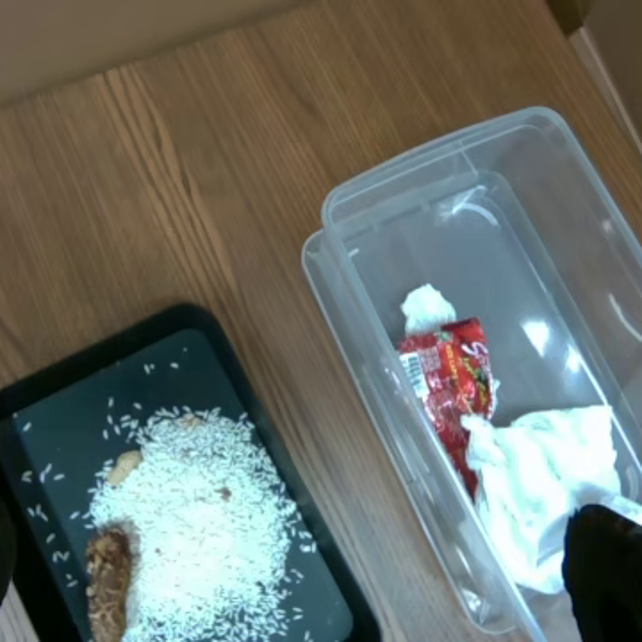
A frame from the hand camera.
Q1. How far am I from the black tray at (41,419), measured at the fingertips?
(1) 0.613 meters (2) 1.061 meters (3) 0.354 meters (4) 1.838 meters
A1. (3) 0.354 meters

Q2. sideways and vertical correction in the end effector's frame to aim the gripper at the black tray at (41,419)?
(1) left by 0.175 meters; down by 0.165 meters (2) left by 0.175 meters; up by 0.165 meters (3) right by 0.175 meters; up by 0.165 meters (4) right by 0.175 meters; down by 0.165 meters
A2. (1) left by 0.175 meters; down by 0.165 meters

